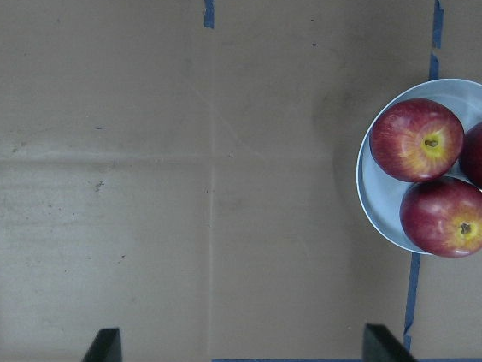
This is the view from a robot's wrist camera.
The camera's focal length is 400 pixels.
(1) Lining up with the apple at (416,137) — what's the left/right and up/down move for the gripper?
Solution: right 171mm / up 90mm
(2) Lining up with the plate at (380,192) — what's the left/right and up/down move for the gripper?
Solution: right 168mm / up 34mm
(3) Looking down the gripper's axis, how far ahead of the tips is the plate at (380,192)?
Solution: 264mm
